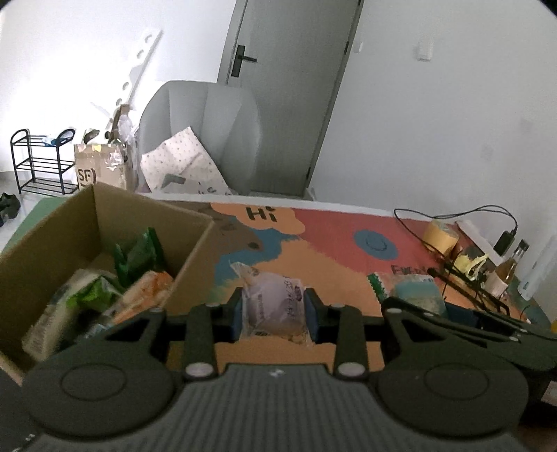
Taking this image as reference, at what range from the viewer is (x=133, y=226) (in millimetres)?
249

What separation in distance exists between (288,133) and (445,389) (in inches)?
78.85

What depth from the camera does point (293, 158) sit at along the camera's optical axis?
2016 mm

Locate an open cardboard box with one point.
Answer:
(188, 257)

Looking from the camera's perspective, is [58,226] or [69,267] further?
[69,267]

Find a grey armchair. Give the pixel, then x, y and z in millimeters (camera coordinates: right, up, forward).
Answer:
(209,132), at (-259, 393, 939)

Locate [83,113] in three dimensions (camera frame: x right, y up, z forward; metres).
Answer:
(-1.357, 0.839, 1.305)

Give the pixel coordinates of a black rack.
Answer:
(38,163)

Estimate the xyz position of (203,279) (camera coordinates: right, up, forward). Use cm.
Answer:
(-6.2, -4.0, 21.7)

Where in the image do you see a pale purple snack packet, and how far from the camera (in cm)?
(273, 302), 13.8 cm

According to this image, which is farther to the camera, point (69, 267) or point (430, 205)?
point (430, 205)

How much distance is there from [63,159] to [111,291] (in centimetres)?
189.3

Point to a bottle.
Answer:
[510, 269]

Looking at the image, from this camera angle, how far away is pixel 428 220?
652 millimetres

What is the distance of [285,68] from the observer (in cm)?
156.1

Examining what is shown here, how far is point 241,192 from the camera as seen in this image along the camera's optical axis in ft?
3.22

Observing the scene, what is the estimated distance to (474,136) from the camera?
717 mm

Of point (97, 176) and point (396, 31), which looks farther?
point (97, 176)

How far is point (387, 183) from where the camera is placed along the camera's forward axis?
1249mm

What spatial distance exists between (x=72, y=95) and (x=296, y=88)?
1659 millimetres

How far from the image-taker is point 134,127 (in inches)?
55.89

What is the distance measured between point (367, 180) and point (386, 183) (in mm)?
176
